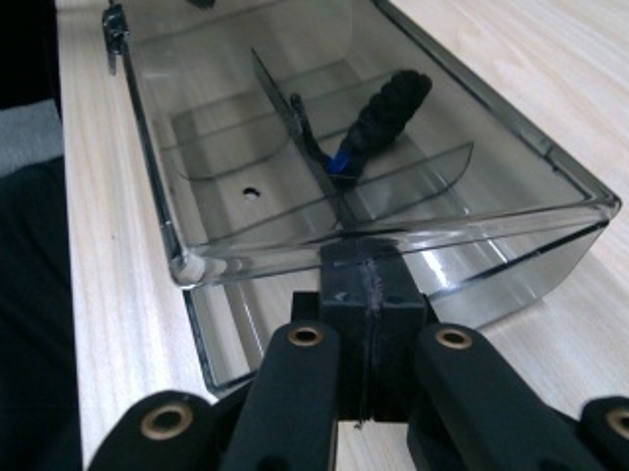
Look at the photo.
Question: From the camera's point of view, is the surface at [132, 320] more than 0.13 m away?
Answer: Yep.

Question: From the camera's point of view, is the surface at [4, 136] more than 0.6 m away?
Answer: Yep.

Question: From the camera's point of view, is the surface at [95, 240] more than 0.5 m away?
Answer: Nope.

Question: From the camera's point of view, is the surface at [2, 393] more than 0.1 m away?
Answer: Yep.

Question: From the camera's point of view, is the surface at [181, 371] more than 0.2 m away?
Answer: Nope.

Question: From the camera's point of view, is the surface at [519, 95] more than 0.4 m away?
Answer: Nope.

